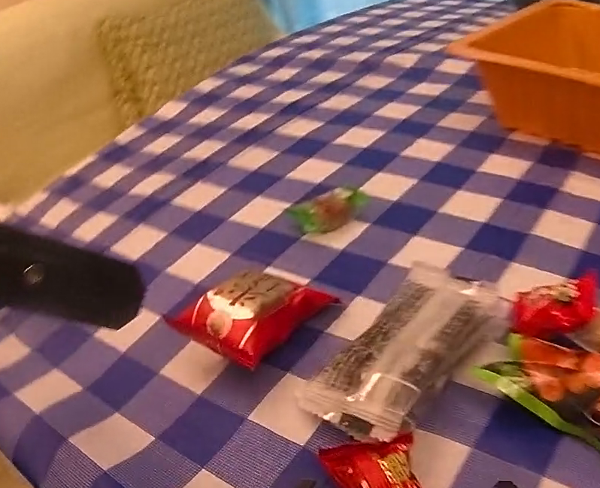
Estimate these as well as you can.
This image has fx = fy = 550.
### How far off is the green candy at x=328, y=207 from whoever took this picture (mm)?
I'd estimate 317 mm.

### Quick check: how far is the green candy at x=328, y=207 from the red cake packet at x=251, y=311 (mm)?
Around 107 mm.

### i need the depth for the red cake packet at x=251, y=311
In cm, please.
23 cm, roughly.

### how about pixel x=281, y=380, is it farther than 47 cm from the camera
no

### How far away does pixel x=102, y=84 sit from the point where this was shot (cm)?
I'd say 136 cm.

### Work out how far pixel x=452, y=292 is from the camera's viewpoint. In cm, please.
Looks like 23 cm.

